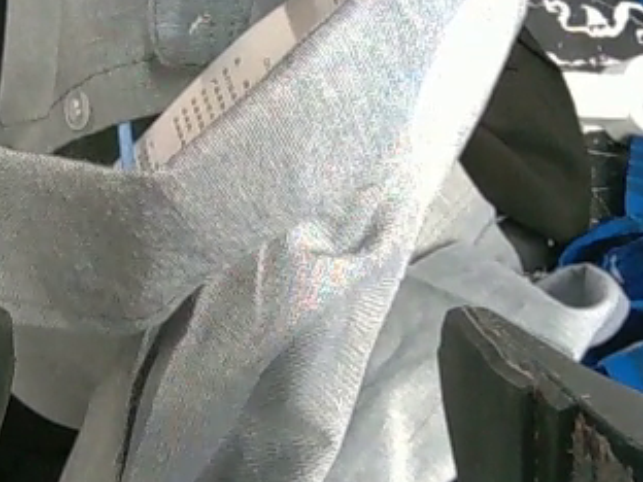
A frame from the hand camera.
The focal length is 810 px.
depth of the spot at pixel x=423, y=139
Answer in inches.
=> about 5.9 in
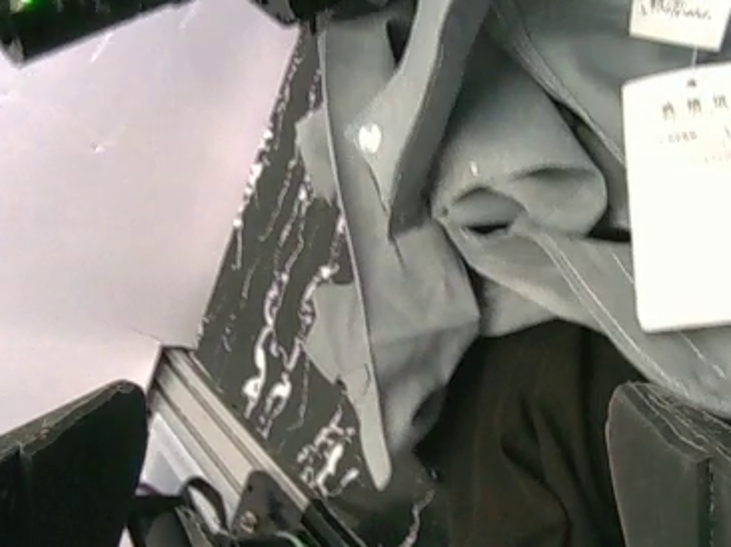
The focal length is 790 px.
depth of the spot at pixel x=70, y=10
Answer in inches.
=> about 10.9 in
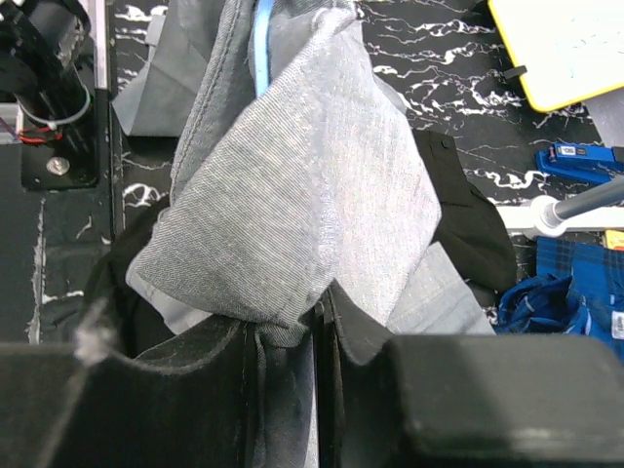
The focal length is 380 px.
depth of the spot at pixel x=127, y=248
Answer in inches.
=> about 12.9 in
